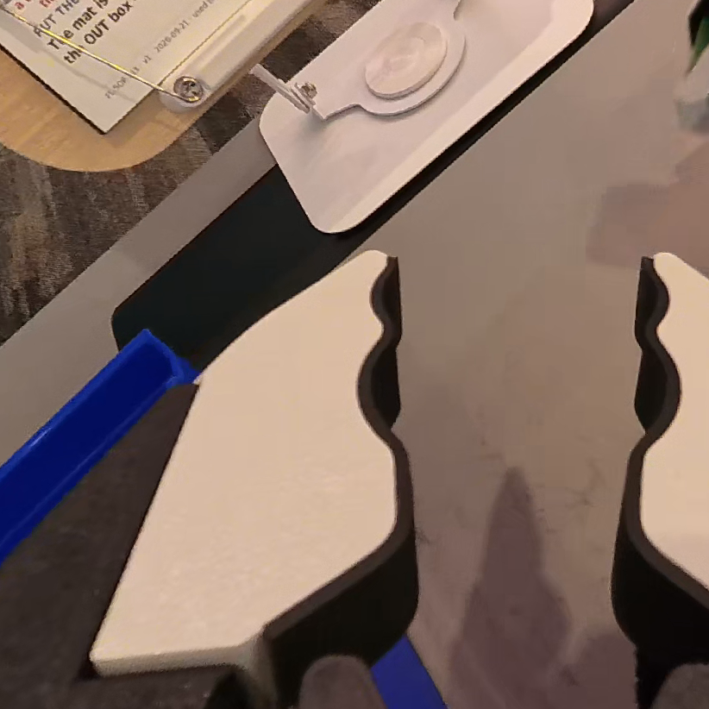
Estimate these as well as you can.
Please tell me the depth of pixel (72, 426) as seen from the camera.
Answer: approximately 35.6 cm
Does pixel (339, 57) appear closer to the camera than pixel (400, 529) in this picture?
Answer: nope
In terms of distance to the camera, which is greater: pixel (357, 182) or pixel (422, 692)?
Answer: pixel (357, 182)
